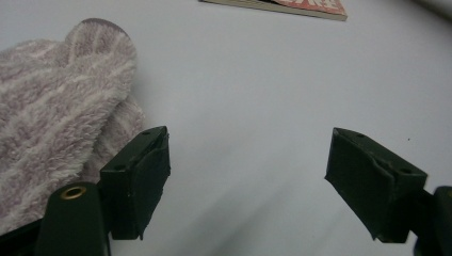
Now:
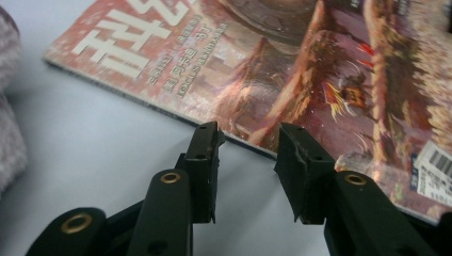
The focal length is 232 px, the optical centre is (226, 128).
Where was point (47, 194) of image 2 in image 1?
hidden
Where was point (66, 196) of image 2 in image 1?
hidden
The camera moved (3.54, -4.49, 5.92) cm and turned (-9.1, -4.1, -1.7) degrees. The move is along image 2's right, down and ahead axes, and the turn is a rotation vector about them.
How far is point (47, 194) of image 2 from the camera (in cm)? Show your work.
Same point in image 1: hidden, so can't triangulate
Depth by eye ≈ 10.0 cm
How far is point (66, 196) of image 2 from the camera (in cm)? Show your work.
Same point in image 1: hidden, so can't triangulate
Depth by eye ≈ 10.0 cm
